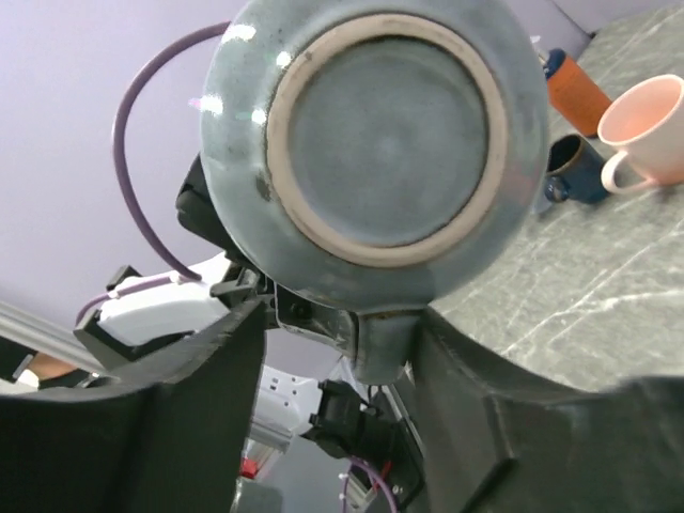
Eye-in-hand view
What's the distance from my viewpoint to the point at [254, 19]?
Roughly 9.7cm.
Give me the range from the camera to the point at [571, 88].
Roughly 56.6cm.
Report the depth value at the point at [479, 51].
Roughly 9.9cm.
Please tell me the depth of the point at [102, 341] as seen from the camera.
Roughly 45.2cm.
